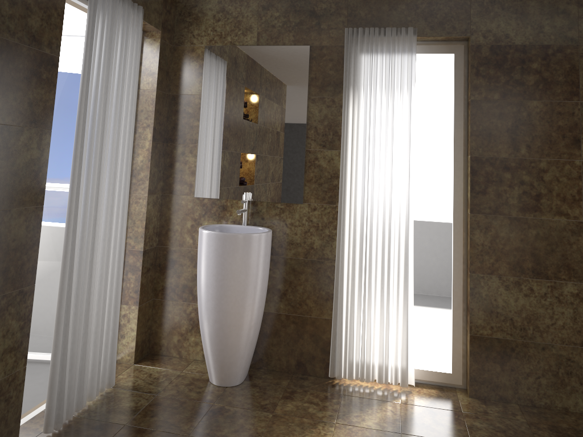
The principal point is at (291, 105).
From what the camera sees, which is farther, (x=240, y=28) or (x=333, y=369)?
(x=240, y=28)

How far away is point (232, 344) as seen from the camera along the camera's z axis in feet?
9.40

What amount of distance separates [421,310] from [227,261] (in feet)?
9.00

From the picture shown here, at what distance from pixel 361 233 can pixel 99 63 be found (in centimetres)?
186

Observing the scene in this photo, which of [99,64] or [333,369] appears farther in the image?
[333,369]

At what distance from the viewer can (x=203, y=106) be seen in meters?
3.49

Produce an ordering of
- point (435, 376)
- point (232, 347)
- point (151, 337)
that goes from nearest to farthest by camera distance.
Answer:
point (232, 347)
point (435, 376)
point (151, 337)

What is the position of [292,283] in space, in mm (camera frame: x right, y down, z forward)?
(6, 1161, 3213)

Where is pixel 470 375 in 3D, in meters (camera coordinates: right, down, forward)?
(1.07, 1.61, 2.93)

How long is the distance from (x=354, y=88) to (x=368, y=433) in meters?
1.94

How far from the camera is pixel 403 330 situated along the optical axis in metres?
2.98

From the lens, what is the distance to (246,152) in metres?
3.38

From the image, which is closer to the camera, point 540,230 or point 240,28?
point 540,230

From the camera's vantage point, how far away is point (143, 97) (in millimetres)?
3382

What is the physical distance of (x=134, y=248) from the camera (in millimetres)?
3253

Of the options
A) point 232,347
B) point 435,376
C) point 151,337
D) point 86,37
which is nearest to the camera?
point 86,37

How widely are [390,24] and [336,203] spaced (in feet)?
4.09

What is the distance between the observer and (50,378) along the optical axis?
232 cm

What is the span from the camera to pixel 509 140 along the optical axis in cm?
305

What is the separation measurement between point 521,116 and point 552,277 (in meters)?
0.97

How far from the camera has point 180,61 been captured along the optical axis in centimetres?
358

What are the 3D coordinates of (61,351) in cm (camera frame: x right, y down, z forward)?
(-111, 119, 238)

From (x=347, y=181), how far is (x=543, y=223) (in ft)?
3.92
